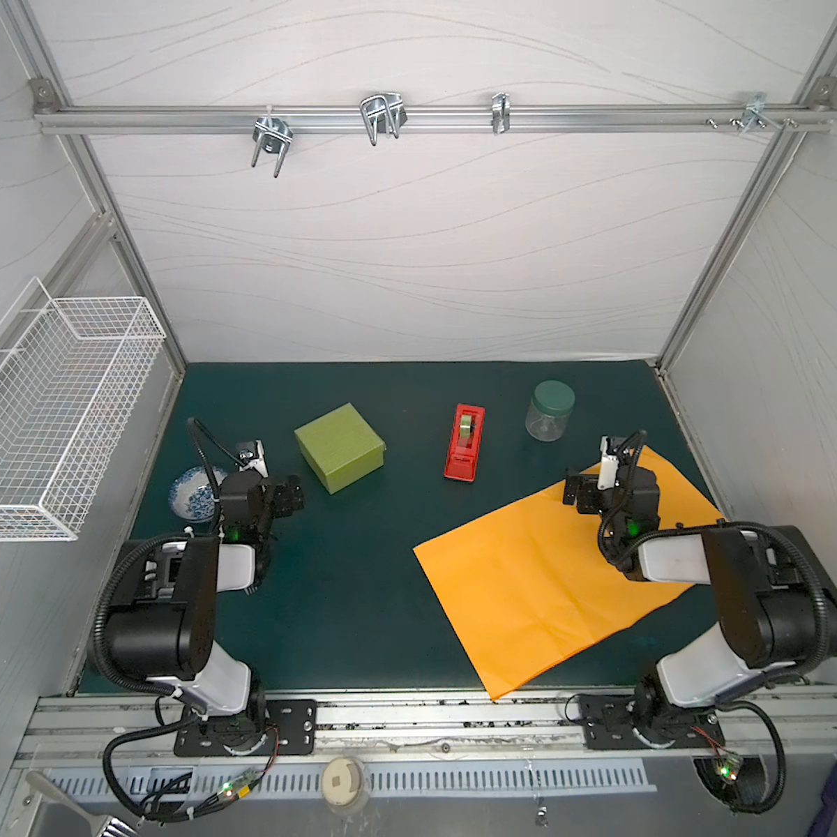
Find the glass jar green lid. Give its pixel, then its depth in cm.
(549, 405), 103.5 cm
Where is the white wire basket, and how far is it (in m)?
(17, 445), 0.696 m
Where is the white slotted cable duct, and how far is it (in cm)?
(56, 780), 70.9 cm
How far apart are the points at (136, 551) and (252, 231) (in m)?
0.72
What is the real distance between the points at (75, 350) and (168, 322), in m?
0.37
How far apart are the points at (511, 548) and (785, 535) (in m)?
0.50
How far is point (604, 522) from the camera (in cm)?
82.1
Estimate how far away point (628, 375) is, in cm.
125.4
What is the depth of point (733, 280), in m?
1.04
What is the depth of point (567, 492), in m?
0.91
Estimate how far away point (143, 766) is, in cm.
72.8
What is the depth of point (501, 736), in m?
0.74
